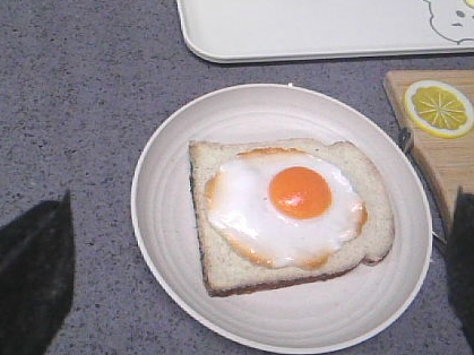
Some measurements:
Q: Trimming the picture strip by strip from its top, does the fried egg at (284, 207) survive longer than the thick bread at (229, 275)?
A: No.
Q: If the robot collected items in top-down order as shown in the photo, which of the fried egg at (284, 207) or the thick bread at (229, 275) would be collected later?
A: The thick bread.
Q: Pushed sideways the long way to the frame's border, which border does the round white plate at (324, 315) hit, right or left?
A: Left.
